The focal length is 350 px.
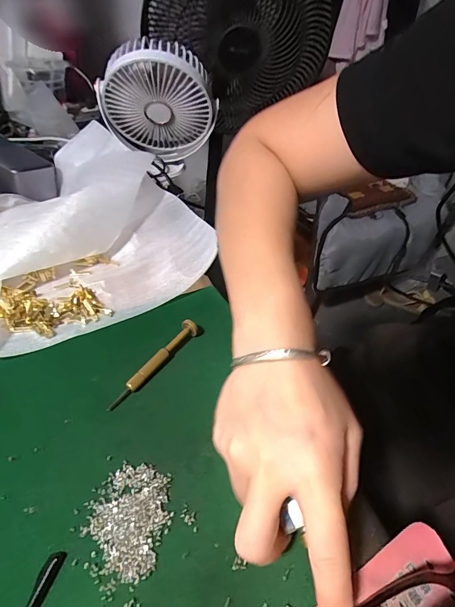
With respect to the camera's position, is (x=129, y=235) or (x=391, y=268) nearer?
(x=129, y=235)

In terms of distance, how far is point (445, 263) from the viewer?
1741 millimetres

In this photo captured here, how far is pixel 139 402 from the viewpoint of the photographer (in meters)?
0.257

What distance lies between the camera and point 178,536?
0.198 metres

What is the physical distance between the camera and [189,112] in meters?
0.501

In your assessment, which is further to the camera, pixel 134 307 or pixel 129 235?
pixel 129 235

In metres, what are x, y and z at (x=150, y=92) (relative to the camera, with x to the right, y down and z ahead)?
(-0.106, -0.290, 0.481)

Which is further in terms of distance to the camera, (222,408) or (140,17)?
(140,17)

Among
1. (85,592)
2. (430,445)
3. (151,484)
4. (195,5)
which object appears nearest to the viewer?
(85,592)

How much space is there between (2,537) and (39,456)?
0.044m

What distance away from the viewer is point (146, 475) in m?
0.220

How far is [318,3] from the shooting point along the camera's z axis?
73.1 cm

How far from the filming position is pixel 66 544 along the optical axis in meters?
0.193

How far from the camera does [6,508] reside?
20.3 centimetres

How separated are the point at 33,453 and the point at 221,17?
2.789ft

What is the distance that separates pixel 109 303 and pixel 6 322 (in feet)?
0.283

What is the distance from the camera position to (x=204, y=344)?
0.303m

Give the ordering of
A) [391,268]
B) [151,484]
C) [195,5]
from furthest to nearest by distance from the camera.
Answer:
1. [391,268]
2. [195,5]
3. [151,484]

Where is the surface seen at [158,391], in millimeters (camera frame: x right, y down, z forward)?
(-53, 67, 267)

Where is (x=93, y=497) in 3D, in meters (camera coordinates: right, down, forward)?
(-0.081, 0.116, 0.210)

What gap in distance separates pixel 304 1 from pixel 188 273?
738 millimetres

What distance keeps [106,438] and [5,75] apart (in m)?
0.657

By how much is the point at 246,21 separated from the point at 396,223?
2.400 feet
